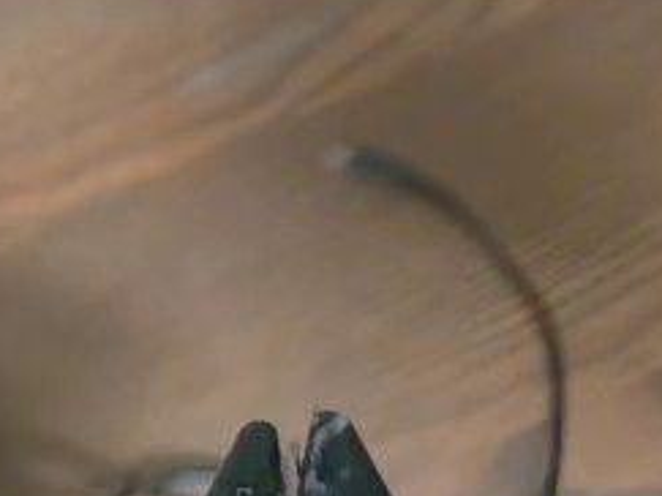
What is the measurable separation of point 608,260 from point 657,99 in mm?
84

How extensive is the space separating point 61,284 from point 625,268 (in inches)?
10.43

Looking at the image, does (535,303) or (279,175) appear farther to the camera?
(279,175)

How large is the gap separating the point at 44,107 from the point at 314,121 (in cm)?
14.8

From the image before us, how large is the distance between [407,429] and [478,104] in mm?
159

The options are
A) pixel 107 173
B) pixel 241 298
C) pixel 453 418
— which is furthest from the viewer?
pixel 107 173

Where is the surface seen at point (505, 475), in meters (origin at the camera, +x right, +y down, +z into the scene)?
(0.072, 0.094, 0.382)

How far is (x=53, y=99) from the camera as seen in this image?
465mm

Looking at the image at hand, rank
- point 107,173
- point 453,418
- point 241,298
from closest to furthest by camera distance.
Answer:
point 453,418 < point 241,298 < point 107,173

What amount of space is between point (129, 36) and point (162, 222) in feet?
0.367

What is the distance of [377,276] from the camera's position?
1.358 ft

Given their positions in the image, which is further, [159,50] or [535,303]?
[159,50]

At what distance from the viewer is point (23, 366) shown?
42.2cm

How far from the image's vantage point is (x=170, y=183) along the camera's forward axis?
44.1 centimetres

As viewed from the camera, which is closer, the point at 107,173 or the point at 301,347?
the point at 301,347

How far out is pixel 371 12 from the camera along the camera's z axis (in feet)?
1.500

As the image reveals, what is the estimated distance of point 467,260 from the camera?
1.350ft

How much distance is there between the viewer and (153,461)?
1.314 ft

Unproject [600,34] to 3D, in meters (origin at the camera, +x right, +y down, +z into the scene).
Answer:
(0.132, -0.106, 0.437)

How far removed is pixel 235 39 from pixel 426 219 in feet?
0.467

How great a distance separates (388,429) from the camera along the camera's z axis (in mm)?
393

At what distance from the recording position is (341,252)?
42.0 cm

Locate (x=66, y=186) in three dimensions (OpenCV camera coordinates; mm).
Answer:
(-137, -32, 447)
